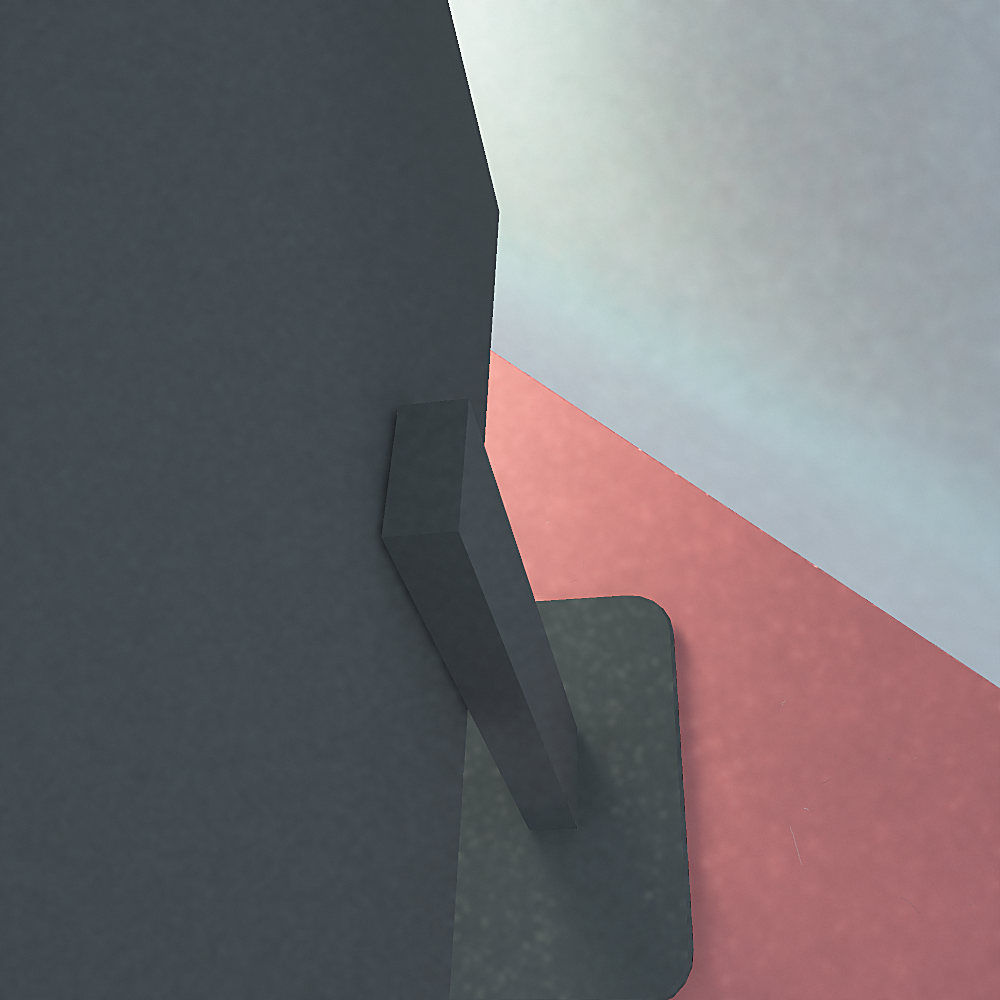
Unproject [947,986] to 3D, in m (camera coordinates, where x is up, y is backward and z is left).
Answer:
(-0.219, -0.479, -0.201)

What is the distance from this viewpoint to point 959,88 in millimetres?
439

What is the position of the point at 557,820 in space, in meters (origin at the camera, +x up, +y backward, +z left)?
(-0.161, -0.535, -0.029)

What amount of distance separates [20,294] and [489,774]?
44.8cm

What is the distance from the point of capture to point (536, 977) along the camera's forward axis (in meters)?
0.505

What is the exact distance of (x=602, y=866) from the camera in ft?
1.738

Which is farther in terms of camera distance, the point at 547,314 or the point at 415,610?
the point at 547,314

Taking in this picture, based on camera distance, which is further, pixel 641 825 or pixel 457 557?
pixel 641 825

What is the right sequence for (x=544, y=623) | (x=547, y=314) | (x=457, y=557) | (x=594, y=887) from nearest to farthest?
(x=457, y=557), (x=594, y=887), (x=544, y=623), (x=547, y=314)

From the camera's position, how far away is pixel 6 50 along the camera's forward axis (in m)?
0.166

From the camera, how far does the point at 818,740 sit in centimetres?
55.6

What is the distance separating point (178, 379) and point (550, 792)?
1.133 ft

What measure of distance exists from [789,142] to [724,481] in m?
0.333

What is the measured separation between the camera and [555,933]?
515 millimetres

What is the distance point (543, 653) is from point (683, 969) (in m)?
0.163

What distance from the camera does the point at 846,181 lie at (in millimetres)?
521

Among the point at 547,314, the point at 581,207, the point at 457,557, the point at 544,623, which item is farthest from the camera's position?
the point at 547,314

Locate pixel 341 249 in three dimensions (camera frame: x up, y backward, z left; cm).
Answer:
(7.6, -32.4, 4.8)

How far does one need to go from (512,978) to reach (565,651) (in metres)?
0.175

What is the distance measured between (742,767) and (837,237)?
28.0cm

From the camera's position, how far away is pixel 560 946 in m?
0.511

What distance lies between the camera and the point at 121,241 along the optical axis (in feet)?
0.642
